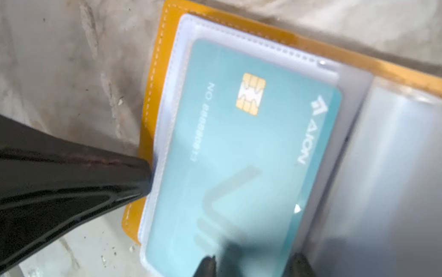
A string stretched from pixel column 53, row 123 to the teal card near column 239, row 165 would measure 14.0 cm.
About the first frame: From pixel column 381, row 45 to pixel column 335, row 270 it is 6.3 cm.
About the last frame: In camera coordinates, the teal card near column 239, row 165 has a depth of 9.3 cm.
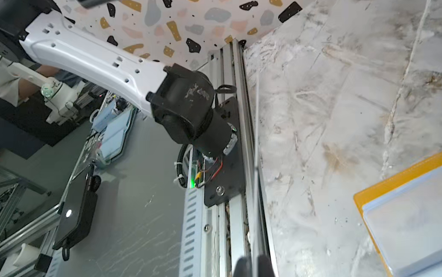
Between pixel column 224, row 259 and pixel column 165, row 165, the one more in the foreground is pixel column 224, row 259.
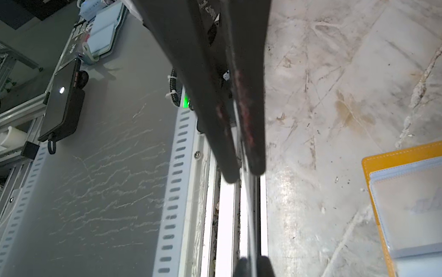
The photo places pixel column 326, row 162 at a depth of 29.6 cm.
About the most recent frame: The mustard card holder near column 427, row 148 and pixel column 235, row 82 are 24.8 cm apart.
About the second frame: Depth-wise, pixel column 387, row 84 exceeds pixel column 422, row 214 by 10.1 cm.
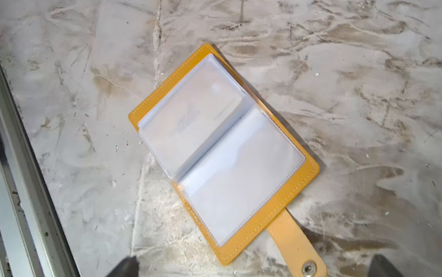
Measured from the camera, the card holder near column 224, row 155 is 24.5 cm away.
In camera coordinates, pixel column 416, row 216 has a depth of 19.5 cm.
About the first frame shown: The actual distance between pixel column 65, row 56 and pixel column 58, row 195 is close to 9.0 cm.
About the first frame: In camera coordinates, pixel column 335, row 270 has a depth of 8.6 cm.
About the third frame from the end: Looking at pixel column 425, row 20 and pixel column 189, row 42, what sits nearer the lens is pixel column 425, row 20.
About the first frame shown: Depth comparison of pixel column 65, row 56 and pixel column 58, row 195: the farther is pixel column 65, row 56.
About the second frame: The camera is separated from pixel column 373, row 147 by 32.1 cm.
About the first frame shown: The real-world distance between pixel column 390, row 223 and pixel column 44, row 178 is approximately 11.0 cm.
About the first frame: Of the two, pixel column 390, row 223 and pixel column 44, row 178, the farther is pixel column 44, row 178.
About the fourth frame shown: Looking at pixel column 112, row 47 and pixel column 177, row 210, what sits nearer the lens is pixel column 177, row 210.
